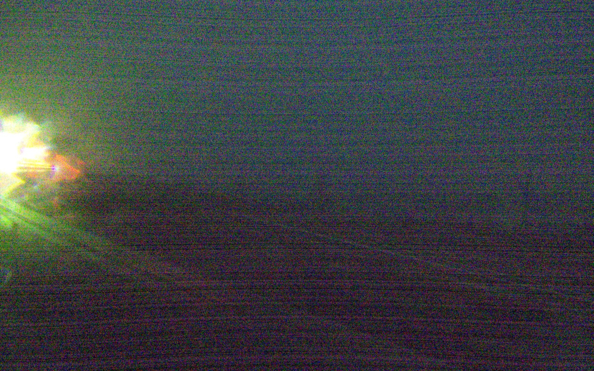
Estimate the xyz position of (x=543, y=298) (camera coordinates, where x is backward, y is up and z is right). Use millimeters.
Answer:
(-6553, -2156, 5253)

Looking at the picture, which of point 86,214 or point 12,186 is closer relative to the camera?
point 86,214

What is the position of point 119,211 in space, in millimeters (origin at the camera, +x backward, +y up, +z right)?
(-11720, -667, -6861)

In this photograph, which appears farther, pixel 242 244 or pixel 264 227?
pixel 264 227

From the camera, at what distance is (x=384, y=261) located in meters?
7.74

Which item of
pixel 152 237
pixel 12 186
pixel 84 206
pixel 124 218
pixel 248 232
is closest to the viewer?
pixel 152 237

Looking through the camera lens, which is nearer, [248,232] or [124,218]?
[248,232]

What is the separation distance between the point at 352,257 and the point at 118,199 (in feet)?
37.4

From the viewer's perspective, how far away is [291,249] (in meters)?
8.63

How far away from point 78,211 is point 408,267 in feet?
38.7

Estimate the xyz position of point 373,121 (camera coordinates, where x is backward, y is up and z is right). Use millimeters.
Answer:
(-1568, 356, 388)

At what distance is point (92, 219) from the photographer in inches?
432

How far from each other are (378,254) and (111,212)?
986cm

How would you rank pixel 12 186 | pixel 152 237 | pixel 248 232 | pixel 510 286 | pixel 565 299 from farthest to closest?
1. pixel 12 186
2. pixel 248 232
3. pixel 152 237
4. pixel 510 286
5. pixel 565 299

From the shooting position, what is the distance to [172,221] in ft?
34.6

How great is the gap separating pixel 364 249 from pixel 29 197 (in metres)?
16.3

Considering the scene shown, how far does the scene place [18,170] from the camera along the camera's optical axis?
30.3 m

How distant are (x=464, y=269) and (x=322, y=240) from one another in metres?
4.21

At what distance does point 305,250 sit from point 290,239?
0.83 meters

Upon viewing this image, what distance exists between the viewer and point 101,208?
11.9 m

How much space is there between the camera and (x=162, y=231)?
963cm

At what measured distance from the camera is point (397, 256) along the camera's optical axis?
31.4 feet

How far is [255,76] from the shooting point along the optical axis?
1296mm
